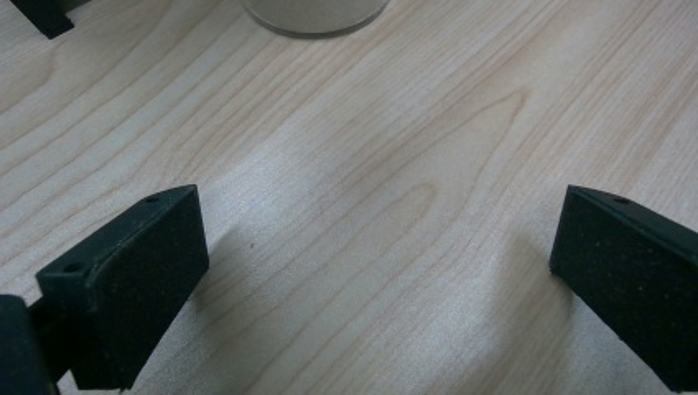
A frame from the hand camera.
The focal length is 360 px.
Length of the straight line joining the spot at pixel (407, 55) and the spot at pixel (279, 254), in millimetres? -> 82 mm
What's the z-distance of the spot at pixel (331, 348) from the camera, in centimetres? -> 8.8 cm
